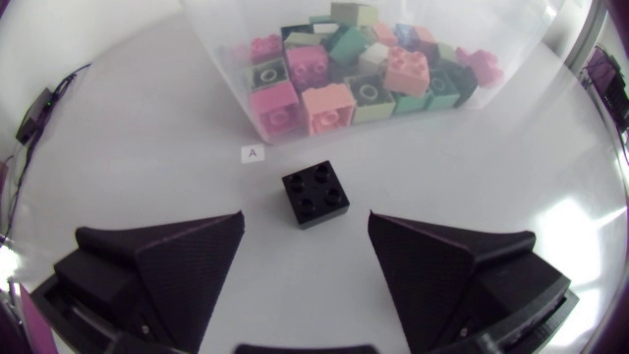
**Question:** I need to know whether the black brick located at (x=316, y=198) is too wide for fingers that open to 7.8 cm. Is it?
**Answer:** no

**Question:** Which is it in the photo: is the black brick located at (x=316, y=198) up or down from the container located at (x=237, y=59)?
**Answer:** down

